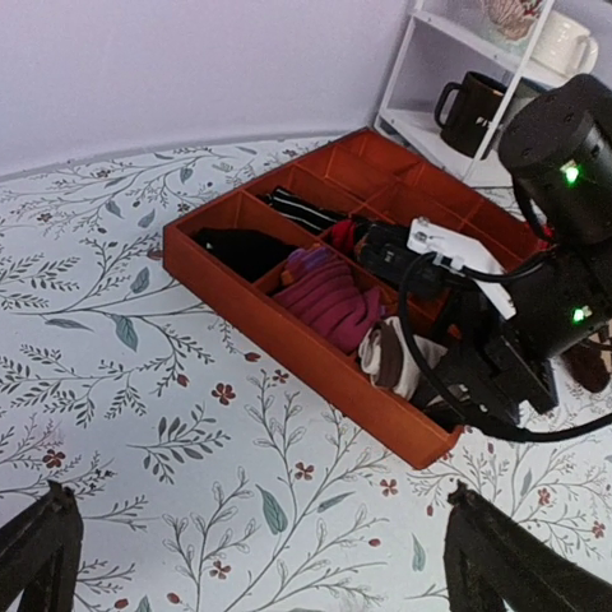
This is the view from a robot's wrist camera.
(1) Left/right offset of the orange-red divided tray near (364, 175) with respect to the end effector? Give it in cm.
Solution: 11.6 centimeters to the right
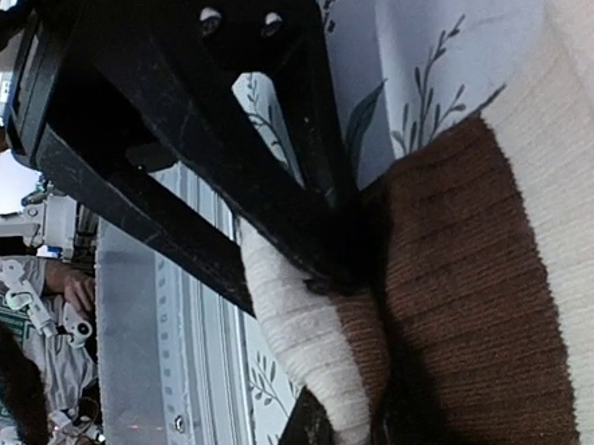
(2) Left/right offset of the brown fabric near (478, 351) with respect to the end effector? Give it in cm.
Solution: 2.1 centimeters to the right
